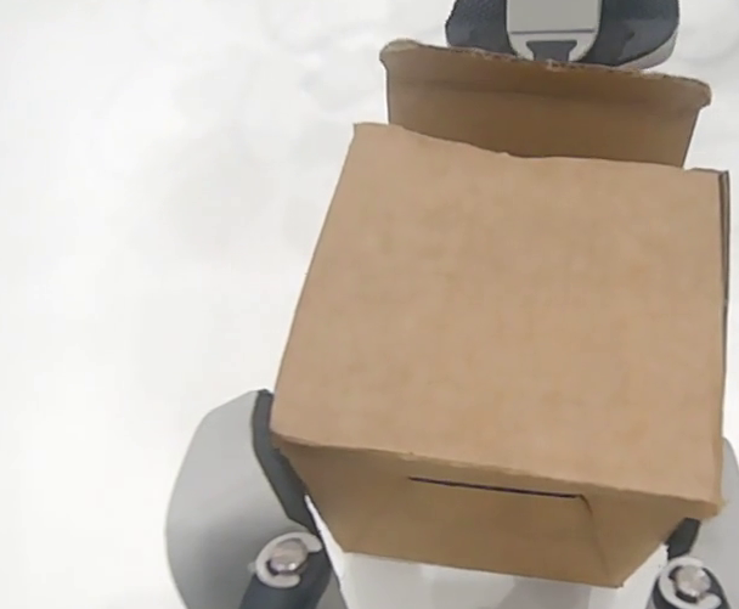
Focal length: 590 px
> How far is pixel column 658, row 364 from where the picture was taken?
0.087 m.
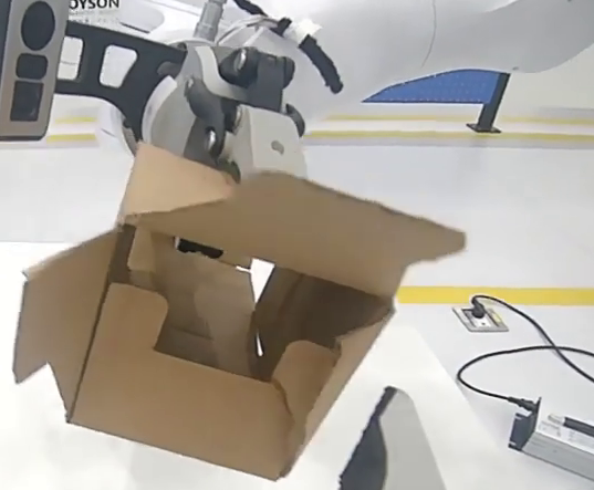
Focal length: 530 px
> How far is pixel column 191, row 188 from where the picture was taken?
0.184 m.
